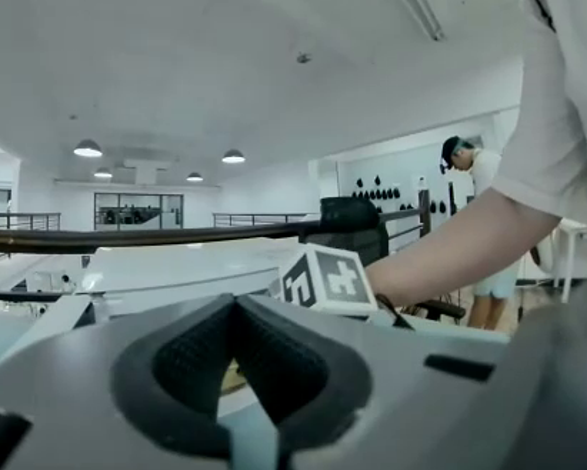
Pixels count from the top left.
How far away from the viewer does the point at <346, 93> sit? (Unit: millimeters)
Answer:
3432 millimeters
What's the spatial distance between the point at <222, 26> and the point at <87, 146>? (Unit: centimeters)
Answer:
288.2 centimeters
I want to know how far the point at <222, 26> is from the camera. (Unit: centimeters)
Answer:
185.5 centimeters
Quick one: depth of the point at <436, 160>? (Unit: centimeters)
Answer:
405.1 centimeters
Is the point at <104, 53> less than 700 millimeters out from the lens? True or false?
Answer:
False
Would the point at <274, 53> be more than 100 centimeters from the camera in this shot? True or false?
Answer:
True
